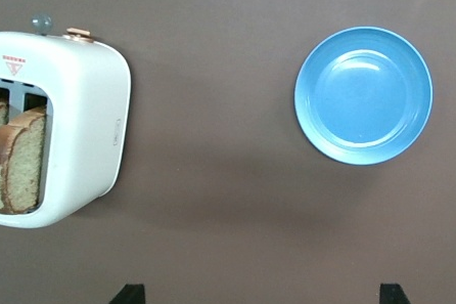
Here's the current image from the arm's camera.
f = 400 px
### Is the white toaster lost if only the right half of the frame is kept?
Yes

### Turn this photo upside down. Is the white toaster then to the left or right of the gripper?
Right

